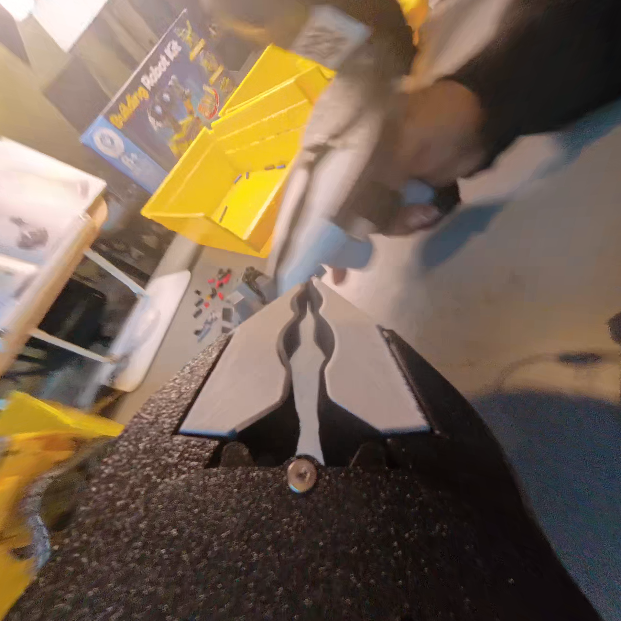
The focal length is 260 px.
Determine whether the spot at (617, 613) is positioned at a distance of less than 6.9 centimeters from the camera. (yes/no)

No

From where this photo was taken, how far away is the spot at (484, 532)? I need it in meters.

0.045 meters

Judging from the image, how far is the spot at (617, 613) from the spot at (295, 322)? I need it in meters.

0.176 meters

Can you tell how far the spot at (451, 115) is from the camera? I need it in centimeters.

15.8 centimeters

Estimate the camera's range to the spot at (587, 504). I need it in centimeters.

12.2 centimeters

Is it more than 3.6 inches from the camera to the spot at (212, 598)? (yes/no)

No

